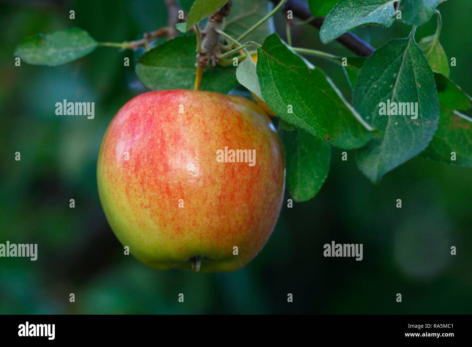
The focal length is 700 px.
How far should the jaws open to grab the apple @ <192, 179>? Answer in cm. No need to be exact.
roughly 8 cm
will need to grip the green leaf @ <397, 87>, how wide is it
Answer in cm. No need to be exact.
3 cm
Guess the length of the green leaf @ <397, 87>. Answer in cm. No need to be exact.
Maybe 6 cm.
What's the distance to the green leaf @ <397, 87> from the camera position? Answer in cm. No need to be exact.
Looks like 27 cm.
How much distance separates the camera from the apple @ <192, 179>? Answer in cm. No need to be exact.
Roughly 28 cm.
